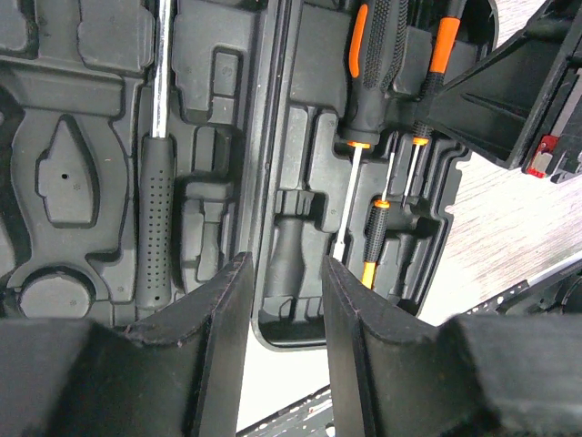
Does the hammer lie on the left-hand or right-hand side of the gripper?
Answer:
left
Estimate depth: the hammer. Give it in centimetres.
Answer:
19.9cm
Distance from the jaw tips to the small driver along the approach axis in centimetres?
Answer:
7.2cm
